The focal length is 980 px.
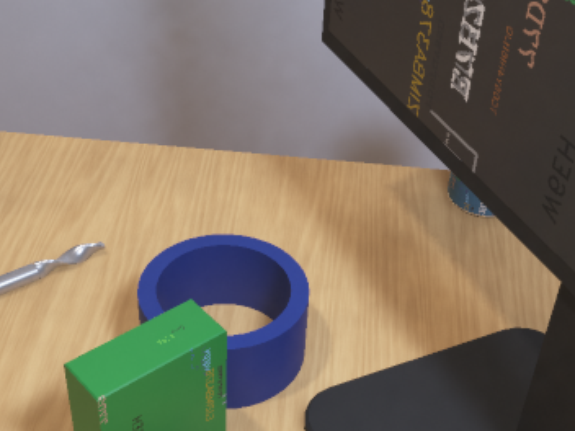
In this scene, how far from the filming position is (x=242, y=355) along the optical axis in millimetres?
519

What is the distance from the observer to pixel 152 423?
1.528 ft

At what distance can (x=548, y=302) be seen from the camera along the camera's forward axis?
2.049ft

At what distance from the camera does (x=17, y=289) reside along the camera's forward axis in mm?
614

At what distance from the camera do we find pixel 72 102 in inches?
42.16

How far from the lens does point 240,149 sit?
1.089m

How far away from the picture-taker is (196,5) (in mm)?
989

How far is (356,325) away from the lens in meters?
0.601

